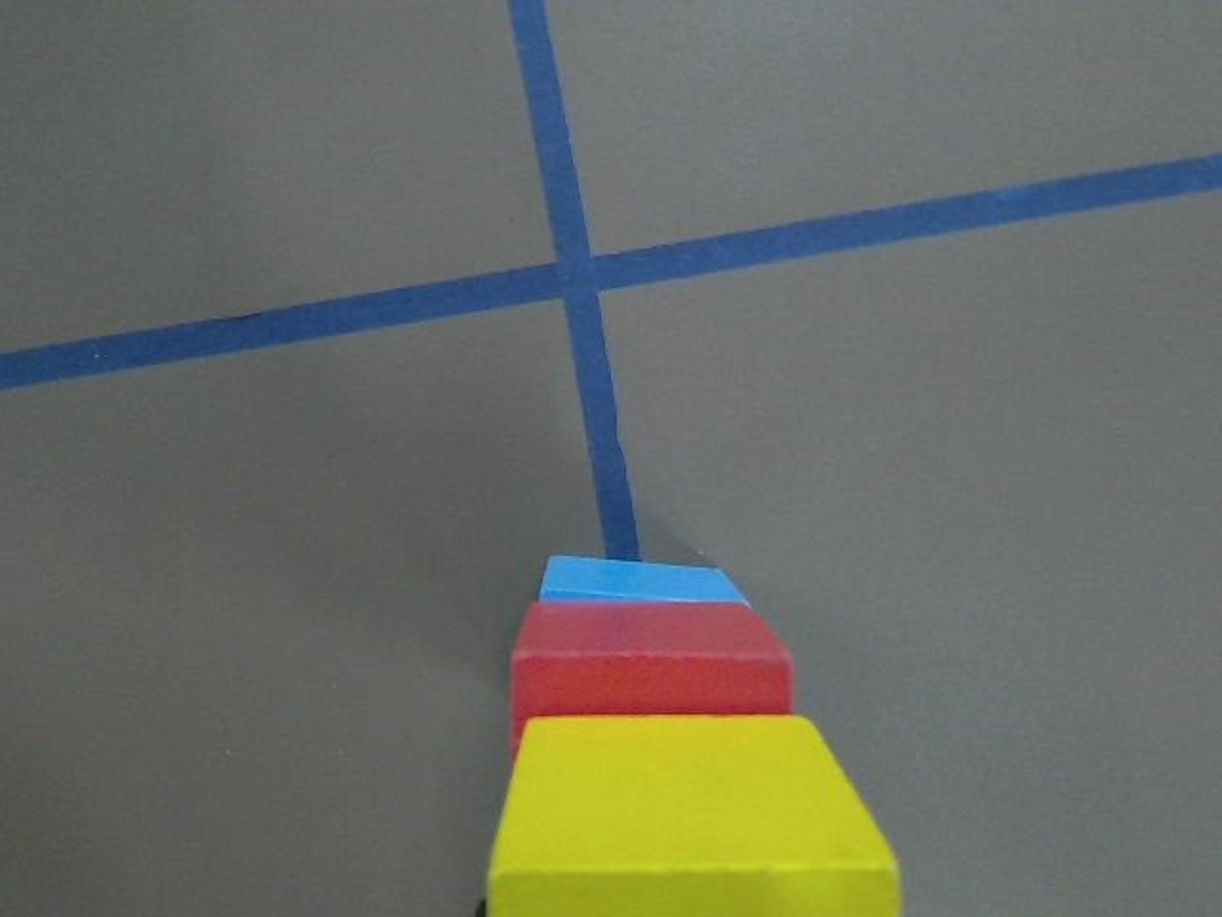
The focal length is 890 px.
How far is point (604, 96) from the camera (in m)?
0.25
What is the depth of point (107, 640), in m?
0.26
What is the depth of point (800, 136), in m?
0.25
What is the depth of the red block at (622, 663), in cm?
17.1
